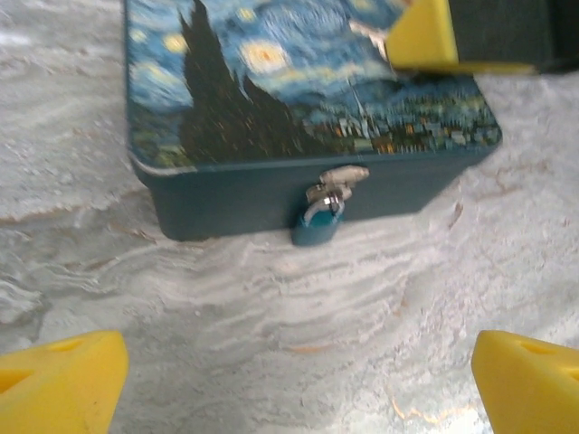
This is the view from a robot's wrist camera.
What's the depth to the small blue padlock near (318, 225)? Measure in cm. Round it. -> 19 cm.
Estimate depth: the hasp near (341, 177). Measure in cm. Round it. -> 16 cm.
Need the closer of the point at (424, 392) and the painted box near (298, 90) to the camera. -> The painted box near (298, 90).
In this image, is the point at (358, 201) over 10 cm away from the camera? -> Yes.
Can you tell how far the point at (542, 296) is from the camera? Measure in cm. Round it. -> 23 cm.
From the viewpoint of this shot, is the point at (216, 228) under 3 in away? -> No.
